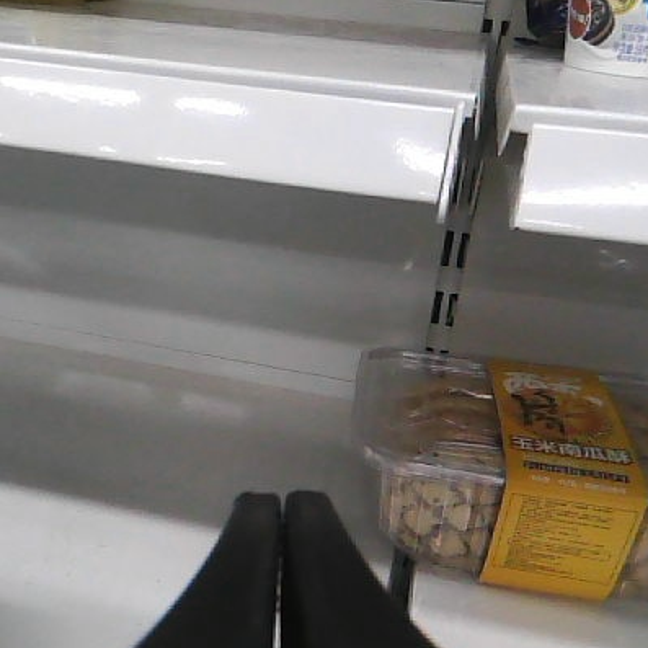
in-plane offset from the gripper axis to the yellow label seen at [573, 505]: right 159 mm, down 163 mm
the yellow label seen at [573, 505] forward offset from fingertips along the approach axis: 276 mm
